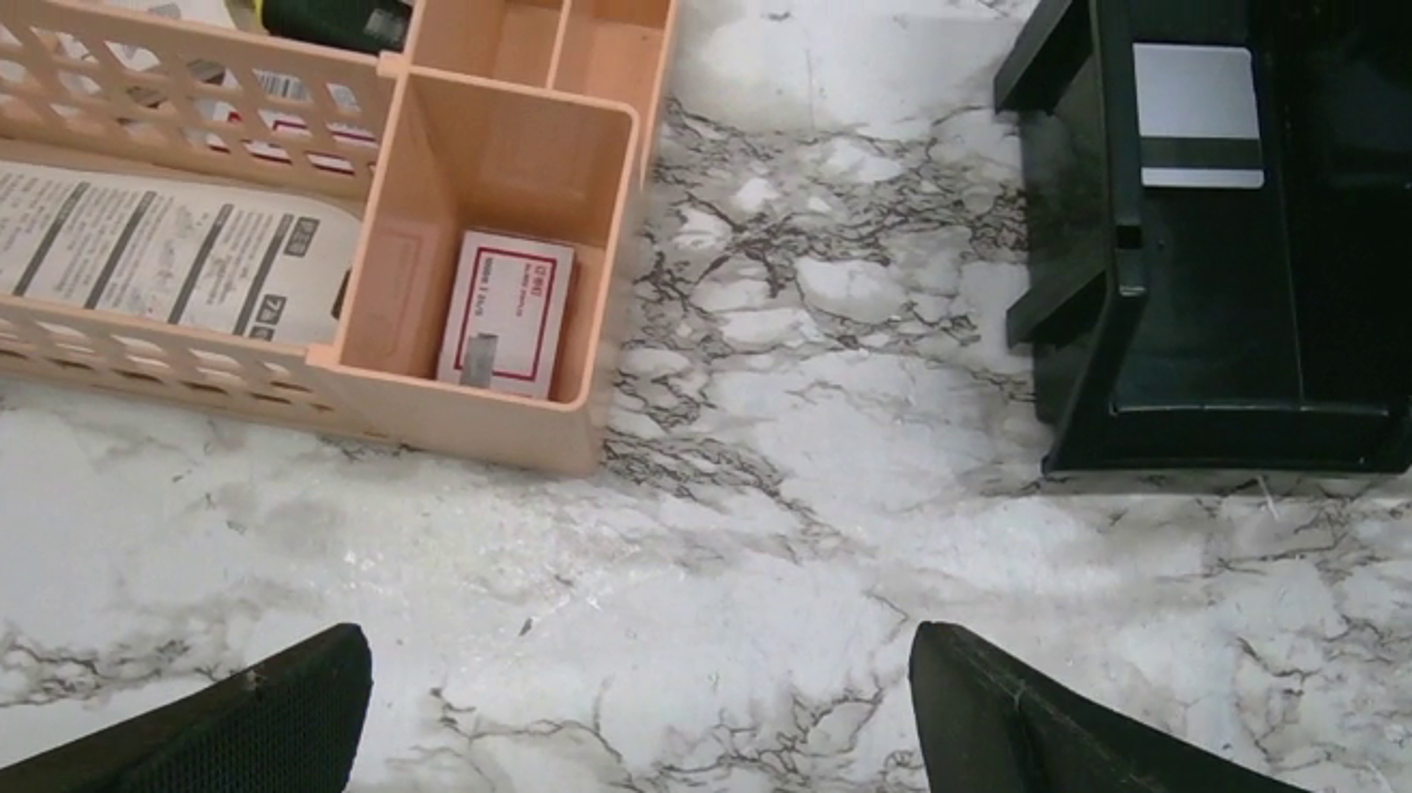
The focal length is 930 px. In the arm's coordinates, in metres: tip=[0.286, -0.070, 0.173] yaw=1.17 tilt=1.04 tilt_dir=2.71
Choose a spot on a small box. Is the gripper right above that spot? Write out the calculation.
Small box: pixel (508, 299)
Going straight down, the gripper lands at: (636, 664)
Offset right in the picture ≈ -0.044 m
Offset up in the picture ≈ 0.118 m
Picture right, in the arm's axes = (cos(yaw), sin(yaw)) = (cos(1.17), sin(1.17)) = (0.390, 0.921)
Picture up, in the arm's axes = (-sin(yaw), cos(yaw)) = (-0.921, 0.390)
Move = offset right * picture right + offset up * picture up = -0.044 * (0.390, 0.921) + 0.118 * (-0.921, 0.390) = (-0.126, 0.005) m
New position = tip + move = (0.286, -0.070) + (-0.126, 0.005) = (0.160, -0.065) m
Length of the move = sqrt((-0.126)^2 + 0.005^2) = 0.126 m
Lined up (within 0.02 m)? 0.126 >= 0.02, so no
